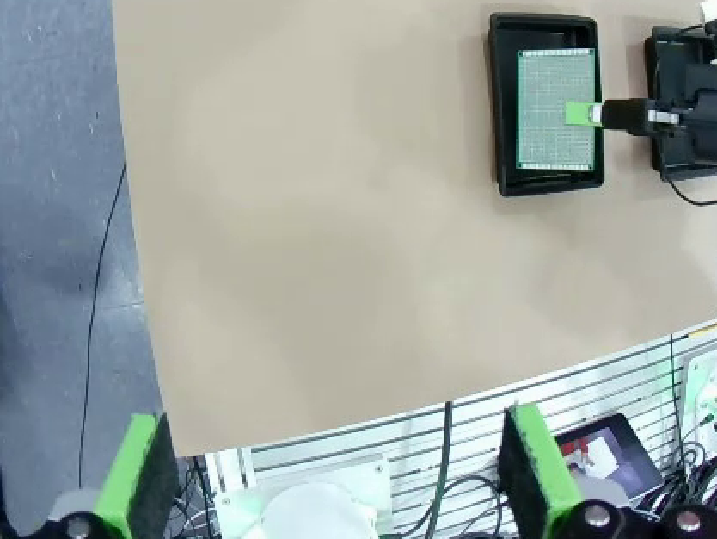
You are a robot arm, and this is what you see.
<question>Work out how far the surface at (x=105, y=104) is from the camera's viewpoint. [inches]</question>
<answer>50.9 inches</answer>
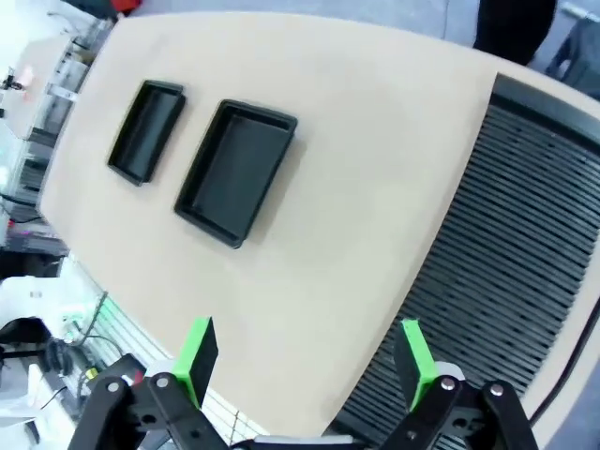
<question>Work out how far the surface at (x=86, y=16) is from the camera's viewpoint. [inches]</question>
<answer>92.6 inches</answer>
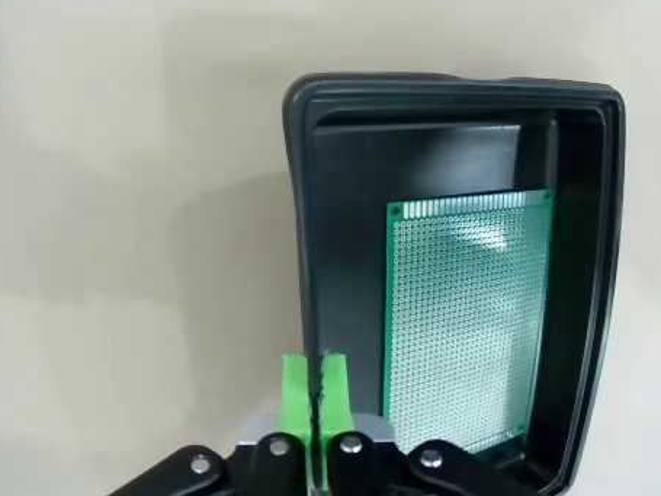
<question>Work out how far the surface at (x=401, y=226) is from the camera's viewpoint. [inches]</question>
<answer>6.6 inches</answer>
